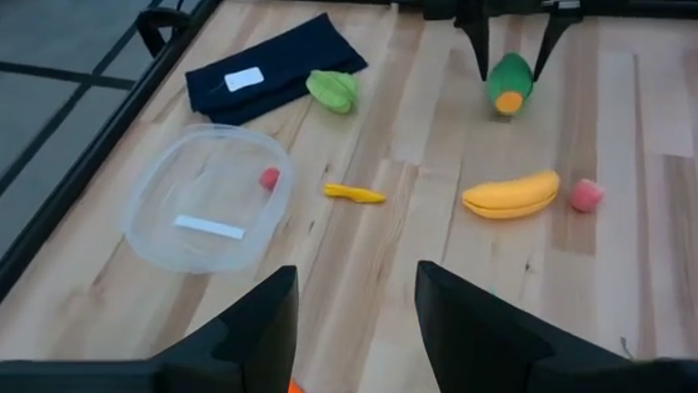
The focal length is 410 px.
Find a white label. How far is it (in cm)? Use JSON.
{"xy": [247, 76], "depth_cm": 57.3}
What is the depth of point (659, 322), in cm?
33.5
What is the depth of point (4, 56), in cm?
241.2
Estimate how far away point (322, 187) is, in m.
0.464
